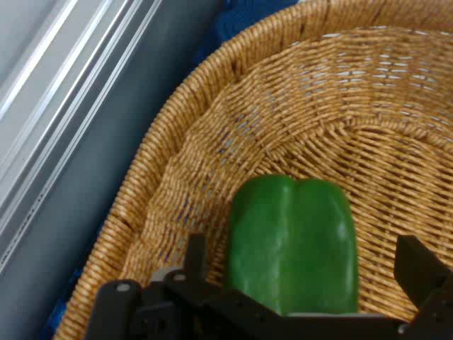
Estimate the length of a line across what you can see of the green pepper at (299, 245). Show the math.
Real size: about 6.1 cm
Edges: (226, 245), (357, 245)
Size in pixels = 357 - 226 = 131 px
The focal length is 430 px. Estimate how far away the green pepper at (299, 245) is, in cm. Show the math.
Depth = focal length * real size / size in pixels = 430 * 6.1 / 131 = 20.0 cm
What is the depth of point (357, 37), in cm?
25.2
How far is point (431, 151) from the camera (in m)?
0.272
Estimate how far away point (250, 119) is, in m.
0.263
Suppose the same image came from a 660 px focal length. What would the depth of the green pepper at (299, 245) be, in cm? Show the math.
Depth = focal length * real size / size in pixels = 660 * 6.1 / 131 = 30.7 cm
